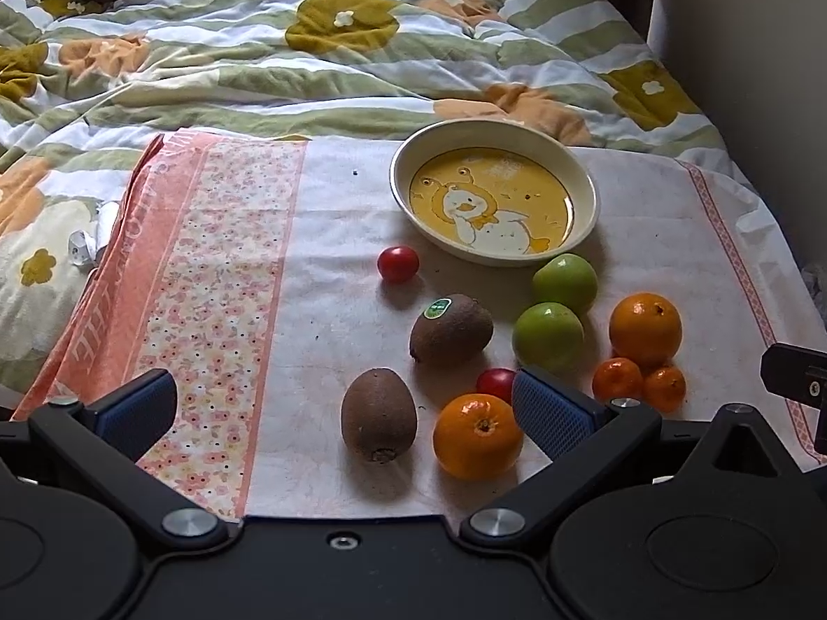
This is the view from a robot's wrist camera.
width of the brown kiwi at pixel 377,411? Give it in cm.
About 4.9 cm

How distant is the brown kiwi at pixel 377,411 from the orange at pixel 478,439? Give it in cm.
About 6.7 cm

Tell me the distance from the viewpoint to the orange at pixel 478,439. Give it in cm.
About 29.9 cm

